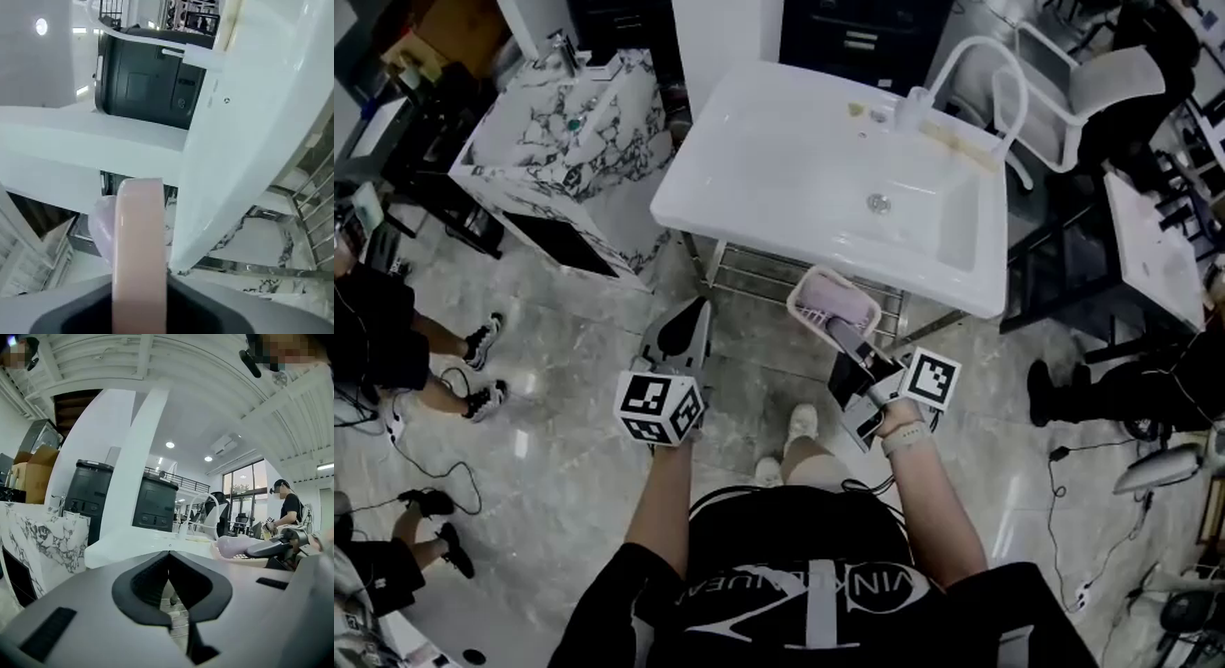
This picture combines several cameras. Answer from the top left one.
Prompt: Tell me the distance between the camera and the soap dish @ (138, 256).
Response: 7.5 cm

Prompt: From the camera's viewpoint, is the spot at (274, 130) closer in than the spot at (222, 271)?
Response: Yes

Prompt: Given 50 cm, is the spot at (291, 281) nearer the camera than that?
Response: No

